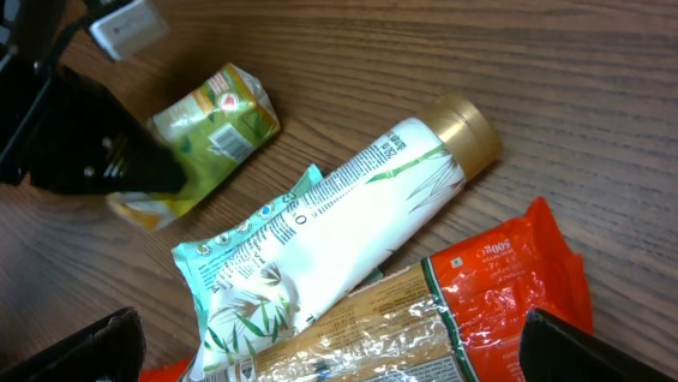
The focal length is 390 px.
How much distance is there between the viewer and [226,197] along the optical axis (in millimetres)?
315

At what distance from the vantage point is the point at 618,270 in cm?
19.9

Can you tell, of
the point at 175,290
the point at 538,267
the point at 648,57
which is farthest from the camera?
the point at 175,290

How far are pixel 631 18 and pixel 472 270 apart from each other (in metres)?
0.168

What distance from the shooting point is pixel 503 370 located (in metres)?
0.183

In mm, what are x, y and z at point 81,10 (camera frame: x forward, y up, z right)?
(466, 223, -319)

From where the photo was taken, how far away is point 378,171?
0.204 metres

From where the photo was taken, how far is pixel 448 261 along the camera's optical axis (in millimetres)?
206

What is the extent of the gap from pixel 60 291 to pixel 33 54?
0.299 m

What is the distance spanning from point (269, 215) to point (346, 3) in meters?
0.178

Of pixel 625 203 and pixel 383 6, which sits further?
pixel 383 6

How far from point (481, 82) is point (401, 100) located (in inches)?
2.05

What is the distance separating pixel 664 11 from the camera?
0.212m

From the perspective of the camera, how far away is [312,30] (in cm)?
31.0

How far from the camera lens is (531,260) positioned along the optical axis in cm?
18.7

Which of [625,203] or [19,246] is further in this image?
[19,246]

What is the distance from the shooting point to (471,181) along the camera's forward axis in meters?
0.238

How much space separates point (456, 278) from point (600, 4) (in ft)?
0.591

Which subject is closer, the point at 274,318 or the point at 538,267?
the point at 538,267

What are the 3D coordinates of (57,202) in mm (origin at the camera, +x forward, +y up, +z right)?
(413, -12, -307)

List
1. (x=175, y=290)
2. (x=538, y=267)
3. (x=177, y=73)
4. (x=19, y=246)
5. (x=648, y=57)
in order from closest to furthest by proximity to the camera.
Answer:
(x=538, y=267)
(x=648, y=57)
(x=175, y=290)
(x=177, y=73)
(x=19, y=246)

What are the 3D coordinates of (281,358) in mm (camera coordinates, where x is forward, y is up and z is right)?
(226, -97, -34)

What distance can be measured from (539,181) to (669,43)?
97 millimetres
